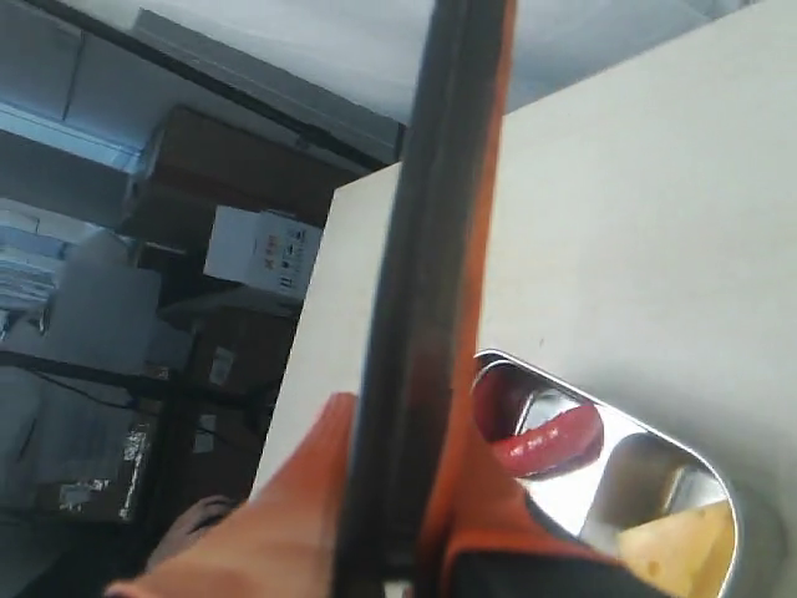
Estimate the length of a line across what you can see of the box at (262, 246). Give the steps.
Actual size ≈ 20.8 cm
Opposite edges: (251, 287), (271, 214)
Size in the image = √((271 - 251)² + (287 - 214)²) = 76 px
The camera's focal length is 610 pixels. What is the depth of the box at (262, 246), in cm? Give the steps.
Distance from the camera = focal length · actual size / size in the image = 610 · 20.8 / 76 = 166.9 cm
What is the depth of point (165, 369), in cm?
196.2
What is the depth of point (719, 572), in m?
0.28
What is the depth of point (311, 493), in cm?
7.9
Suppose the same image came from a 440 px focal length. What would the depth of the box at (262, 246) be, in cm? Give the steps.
Distance from the camera = focal length · actual size / size in the image = 440 · 20.8 / 76 = 120.4 cm
